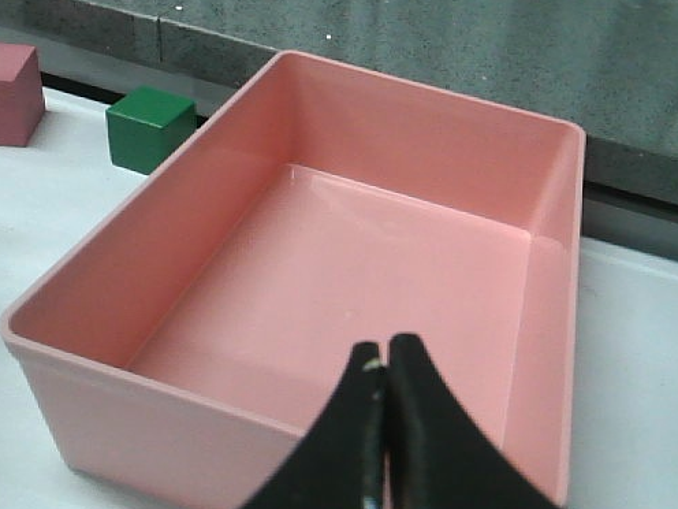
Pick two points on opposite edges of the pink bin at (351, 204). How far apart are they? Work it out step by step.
Physical span ≈ 25.3 cm
Opposite edges: (46, 274), (575, 299)
Span in pixels = sqrt((575 - 46)^2 + (299 - 274)^2) = 530 px
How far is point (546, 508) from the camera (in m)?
0.07
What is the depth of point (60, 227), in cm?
47.6
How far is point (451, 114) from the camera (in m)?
0.51
